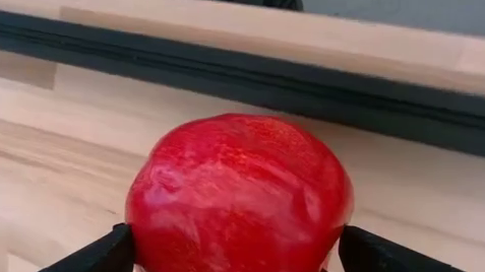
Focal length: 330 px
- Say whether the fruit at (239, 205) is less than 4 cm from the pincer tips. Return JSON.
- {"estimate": true}
